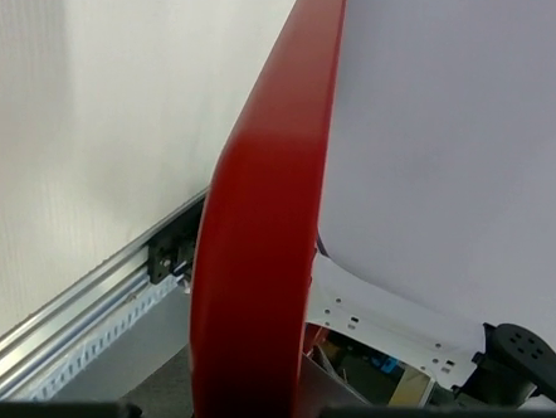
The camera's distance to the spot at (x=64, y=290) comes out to 0.414 m.
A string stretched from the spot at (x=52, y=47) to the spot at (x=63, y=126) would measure 0.056 m.
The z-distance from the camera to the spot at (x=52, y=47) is 0.292 m.
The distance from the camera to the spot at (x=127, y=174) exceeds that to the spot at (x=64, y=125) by 0.091 m.
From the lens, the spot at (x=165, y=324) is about 0.647 m away.
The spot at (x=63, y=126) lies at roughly 0.329 m from the camera.
